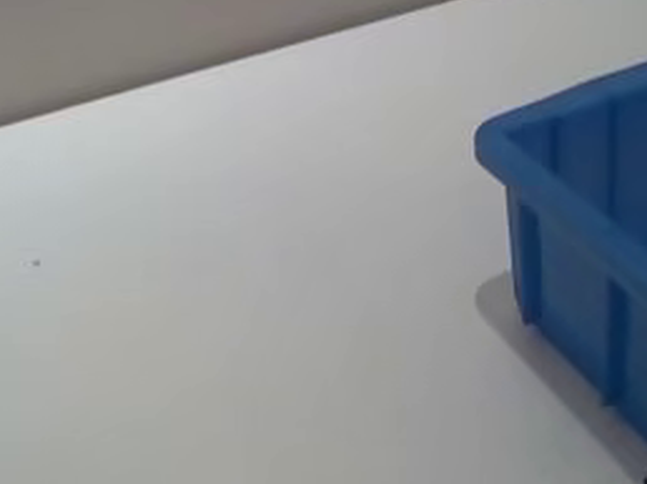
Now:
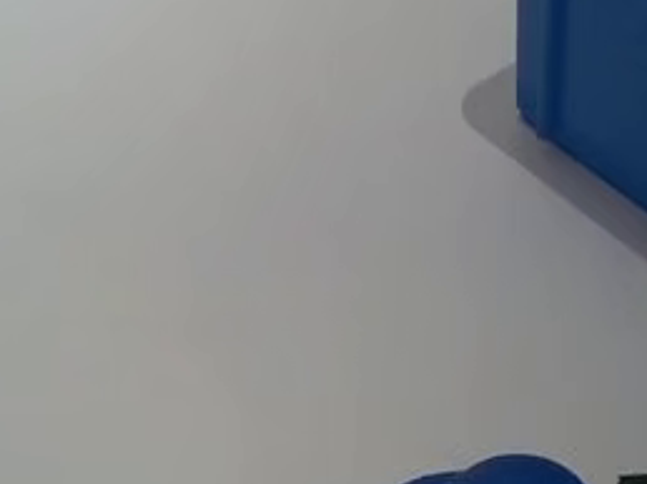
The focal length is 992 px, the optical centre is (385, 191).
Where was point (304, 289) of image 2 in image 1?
[325, 426]
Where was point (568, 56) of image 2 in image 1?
[539, 267]
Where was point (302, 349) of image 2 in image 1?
[313, 469]
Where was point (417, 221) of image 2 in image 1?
[419, 383]
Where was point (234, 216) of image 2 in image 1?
[287, 367]
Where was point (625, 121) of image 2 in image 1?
[576, 320]
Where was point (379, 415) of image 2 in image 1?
out of view
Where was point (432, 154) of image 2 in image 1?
[443, 332]
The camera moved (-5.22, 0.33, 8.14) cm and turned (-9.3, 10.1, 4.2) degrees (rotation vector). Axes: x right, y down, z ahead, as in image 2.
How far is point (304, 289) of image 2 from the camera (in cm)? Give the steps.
In image 1: (325, 426)
Lens distortion: small
Without the rotation = (325, 426) rotated by (9.3, -10.1, -4.2) degrees = (161, 274)
Parallax in x = 161 - 304 = -143 px
Pixels from centre = 161 - 385 = -224 px
Depth = (focal length * move right - pixels from centre * move ahead) / parallax = (992 * (-5.22) - (-224) * 8.14) / (-143) = (-5178.24 - (-1823.36)) / (-143) = -3354.88 / (-143) = 23.5 cm
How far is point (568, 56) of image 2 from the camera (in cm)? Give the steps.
In image 1: (539, 267)
Lens distortion: small
Without the rotation = (539, 267) rotated by (9.3, -10.1, -4.2) degrees = (362, 100)
Parallax in x = 362 - 568 = -206 px
Pixels from centre = 362 - 385 = -23 px
Depth = (focal length * move right - pixels from centre * move ahead) / parallax = (992 * (-5.22) - (-23) * 8.14) / (-206) = (-5178.24 - (-187.22)) / (-206) = -4991.02 / (-206) = 24.2 cm
